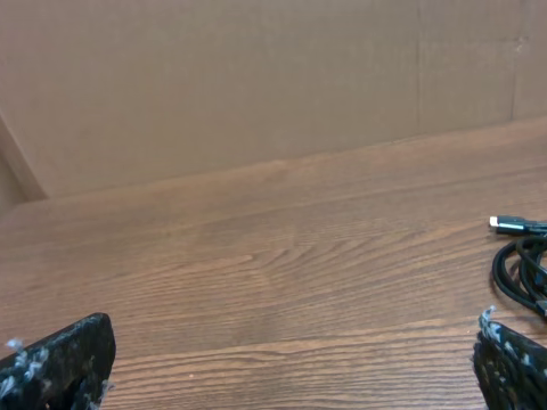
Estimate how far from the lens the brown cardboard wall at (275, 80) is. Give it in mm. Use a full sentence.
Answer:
Looking through the camera, the brown cardboard wall at (275, 80) is about 569 millimeters away.
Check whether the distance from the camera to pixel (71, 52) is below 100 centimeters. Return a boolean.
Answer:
True
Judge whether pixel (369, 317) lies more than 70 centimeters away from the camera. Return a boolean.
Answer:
False
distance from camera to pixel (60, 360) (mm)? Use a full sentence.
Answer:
Seen from the camera, pixel (60, 360) lies at a depth of 78 millimeters.
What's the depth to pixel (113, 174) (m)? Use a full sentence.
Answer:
Relative to the camera, pixel (113, 174) sits at a depth of 0.672 meters.
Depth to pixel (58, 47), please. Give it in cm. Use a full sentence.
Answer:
From the viewpoint of this photo, pixel (58, 47) is 57.1 centimeters away.
